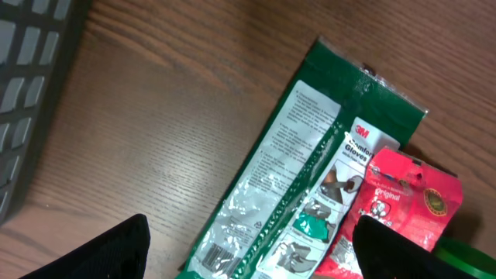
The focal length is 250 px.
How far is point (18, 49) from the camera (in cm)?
16.0
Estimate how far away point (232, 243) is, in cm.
27.6
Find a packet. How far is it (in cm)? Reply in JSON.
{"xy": [342, 116], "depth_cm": 25.1}
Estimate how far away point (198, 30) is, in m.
0.239
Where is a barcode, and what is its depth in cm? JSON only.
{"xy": [221, 262], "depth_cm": 27.9}
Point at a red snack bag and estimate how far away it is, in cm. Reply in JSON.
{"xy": [411, 194], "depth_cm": 25.0}
